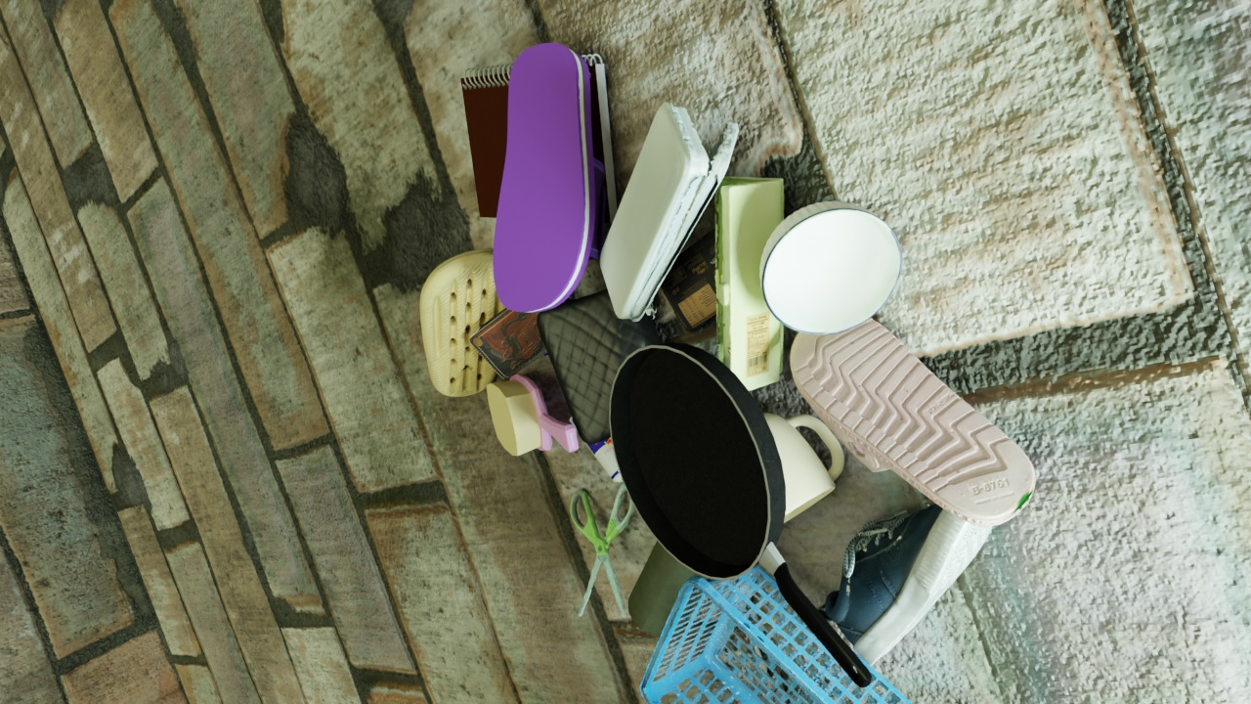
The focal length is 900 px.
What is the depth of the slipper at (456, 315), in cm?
108.3
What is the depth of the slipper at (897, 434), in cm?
75.1
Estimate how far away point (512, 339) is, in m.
1.025
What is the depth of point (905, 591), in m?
0.755
